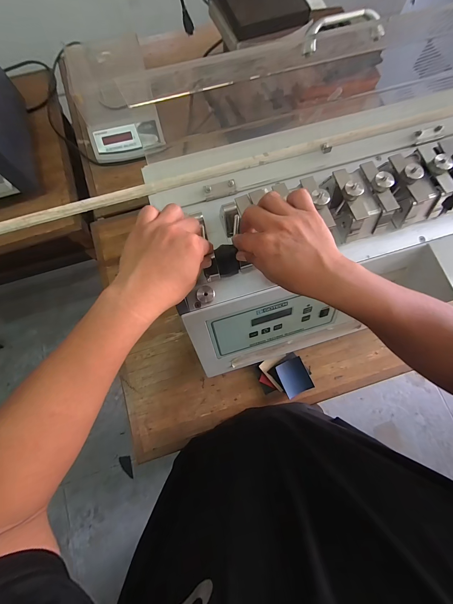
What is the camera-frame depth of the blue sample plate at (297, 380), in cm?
57.3
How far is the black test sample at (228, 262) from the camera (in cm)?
37.2
